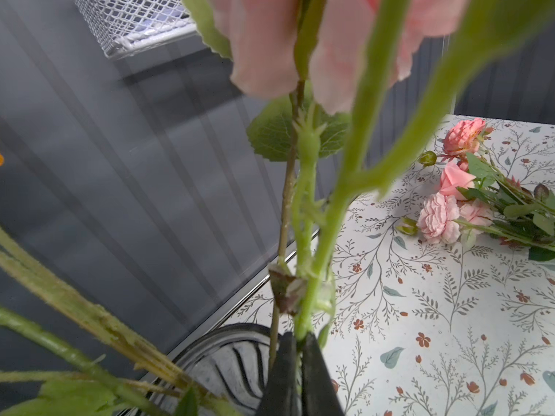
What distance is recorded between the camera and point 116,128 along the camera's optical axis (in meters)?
0.280

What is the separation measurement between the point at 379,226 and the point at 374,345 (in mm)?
208

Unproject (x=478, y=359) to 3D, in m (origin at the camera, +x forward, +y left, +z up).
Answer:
(0.267, -0.234, -0.165)

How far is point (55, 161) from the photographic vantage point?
262 mm

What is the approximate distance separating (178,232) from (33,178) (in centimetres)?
15.4

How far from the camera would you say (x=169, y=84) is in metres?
0.295

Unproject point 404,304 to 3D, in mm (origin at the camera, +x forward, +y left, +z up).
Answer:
(337, -182, -129)

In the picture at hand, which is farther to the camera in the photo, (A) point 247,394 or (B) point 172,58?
(B) point 172,58

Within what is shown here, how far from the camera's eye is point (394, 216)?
461 mm

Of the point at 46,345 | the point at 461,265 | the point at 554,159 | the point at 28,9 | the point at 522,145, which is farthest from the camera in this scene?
the point at 522,145

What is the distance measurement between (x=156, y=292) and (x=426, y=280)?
397 mm

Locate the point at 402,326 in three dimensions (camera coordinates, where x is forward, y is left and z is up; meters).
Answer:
(0.319, -0.169, -0.149)

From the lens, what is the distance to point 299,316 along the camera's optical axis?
8.8cm

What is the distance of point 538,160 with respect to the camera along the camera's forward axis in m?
0.448

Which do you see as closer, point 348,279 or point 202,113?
point 202,113

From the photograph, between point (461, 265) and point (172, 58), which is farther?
point (461, 265)

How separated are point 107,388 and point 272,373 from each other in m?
0.106

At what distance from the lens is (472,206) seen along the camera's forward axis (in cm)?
35.1

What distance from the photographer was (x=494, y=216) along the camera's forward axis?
347mm

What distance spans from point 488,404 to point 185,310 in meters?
0.402

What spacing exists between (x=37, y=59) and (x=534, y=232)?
60.1 centimetres

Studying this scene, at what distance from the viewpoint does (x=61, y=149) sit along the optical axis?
26.1cm

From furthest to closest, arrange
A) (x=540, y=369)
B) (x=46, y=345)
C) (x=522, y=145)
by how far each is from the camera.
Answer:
(x=522, y=145) > (x=540, y=369) > (x=46, y=345)
